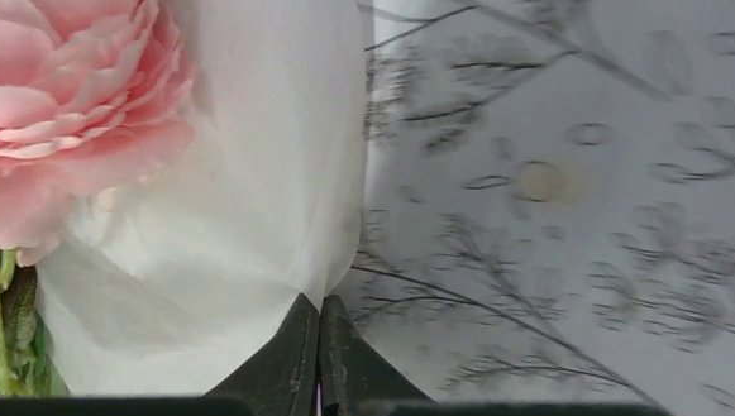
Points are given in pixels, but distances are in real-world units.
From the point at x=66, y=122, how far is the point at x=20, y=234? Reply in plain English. Straight-line distance, the point at x=66, y=122 to the point at x=20, y=234: 3.1 centimeters.
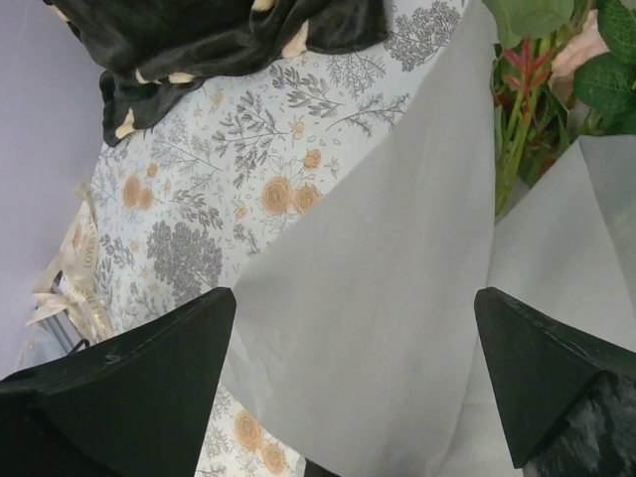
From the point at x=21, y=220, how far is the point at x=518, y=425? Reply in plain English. Straight-line distance, the point at x=21, y=220 to the point at x=518, y=425: 78.5 centimeters.
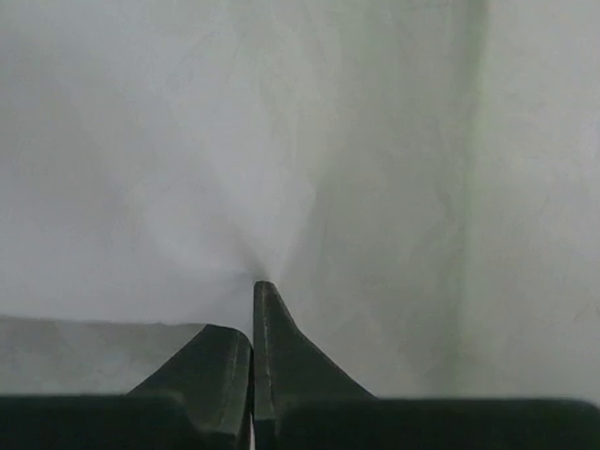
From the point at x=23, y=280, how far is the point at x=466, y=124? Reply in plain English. Straight-line distance, the point at x=23, y=280 to the point at x=466, y=124: 13.9 centimeters.
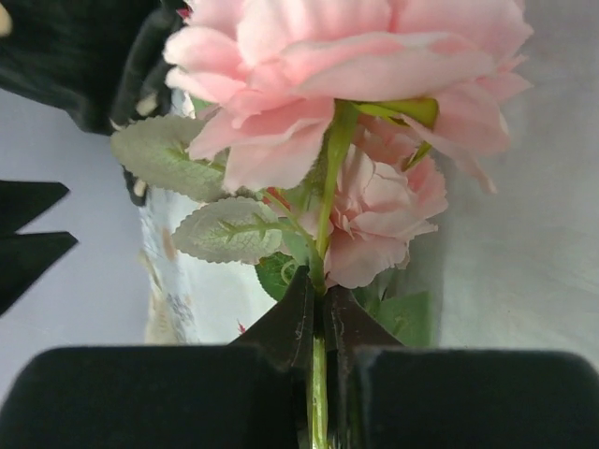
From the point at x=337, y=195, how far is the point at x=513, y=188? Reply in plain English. Straight-line distance, the point at x=337, y=195 to the point at x=513, y=188: 7.8 centimeters.
